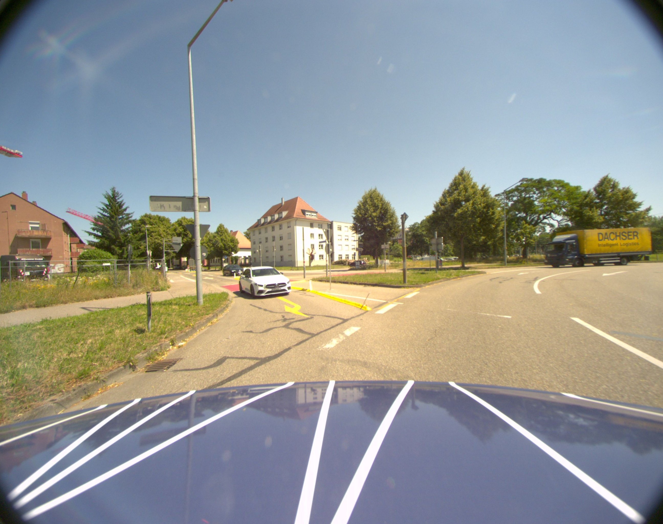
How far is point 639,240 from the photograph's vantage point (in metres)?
22.2

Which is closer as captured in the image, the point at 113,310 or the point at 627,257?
the point at 113,310

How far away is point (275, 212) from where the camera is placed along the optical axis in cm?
6854

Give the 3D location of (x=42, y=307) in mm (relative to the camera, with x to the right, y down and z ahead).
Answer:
(-11724, 1731, 9392)

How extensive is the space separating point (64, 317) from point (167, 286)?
6260 millimetres

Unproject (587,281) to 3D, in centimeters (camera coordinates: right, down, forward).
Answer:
(1194, 78, 1091)

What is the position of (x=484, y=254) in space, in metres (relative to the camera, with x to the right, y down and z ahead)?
(29.22, -1.96, 44.79)

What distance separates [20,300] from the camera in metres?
9.35

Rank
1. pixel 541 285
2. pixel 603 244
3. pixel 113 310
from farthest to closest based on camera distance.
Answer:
1. pixel 603 244
2. pixel 541 285
3. pixel 113 310

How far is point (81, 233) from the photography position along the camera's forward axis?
47185 millimetres

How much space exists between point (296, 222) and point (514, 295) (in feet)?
171

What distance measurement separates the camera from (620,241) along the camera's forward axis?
22019 mm

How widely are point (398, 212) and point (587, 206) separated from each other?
25287 millimetres

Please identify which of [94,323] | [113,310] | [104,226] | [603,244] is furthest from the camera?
[104,226]

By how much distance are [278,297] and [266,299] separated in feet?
2.00

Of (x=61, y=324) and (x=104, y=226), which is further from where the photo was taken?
(x=104, y=226)

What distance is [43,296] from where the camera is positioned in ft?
32.5

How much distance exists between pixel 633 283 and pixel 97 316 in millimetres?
20040

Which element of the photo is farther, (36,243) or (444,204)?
(36,243)

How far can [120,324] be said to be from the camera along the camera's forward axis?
654 centimetres

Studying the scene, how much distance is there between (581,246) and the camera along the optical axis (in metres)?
22.4

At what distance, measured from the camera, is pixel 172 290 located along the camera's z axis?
49.1ft

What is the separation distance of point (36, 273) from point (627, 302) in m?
42.6
